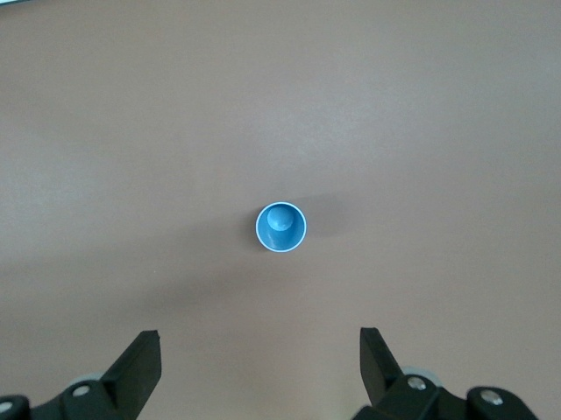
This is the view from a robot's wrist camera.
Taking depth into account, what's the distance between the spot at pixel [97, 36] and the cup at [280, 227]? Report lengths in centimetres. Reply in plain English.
distance from the spot at pixel [97, 36] to the cup at [280, 227] is roughly 46.1 centimetres

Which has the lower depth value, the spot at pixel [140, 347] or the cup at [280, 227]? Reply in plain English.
Of the spot at pixel [140, 347] and the cup at [280, 227], the lower depth value goes to the spot at pixel [140, 347].

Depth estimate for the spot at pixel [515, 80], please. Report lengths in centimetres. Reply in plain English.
Looking through the camera, the spot at pixel [515, 80] is about 59.0 centimetres away.

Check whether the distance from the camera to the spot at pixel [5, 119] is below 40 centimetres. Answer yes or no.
no

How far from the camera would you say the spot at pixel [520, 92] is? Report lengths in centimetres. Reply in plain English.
Judging by eye, the spot at pixel [520, 92] is 59.3 centimetres from the camera.

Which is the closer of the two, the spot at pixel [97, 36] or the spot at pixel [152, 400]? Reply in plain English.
Comparing the spot at pixel [97, 36] and the spot at pixel [152, 400], the smaller distance from the camera belongs to the spot at pixel [97, 36].

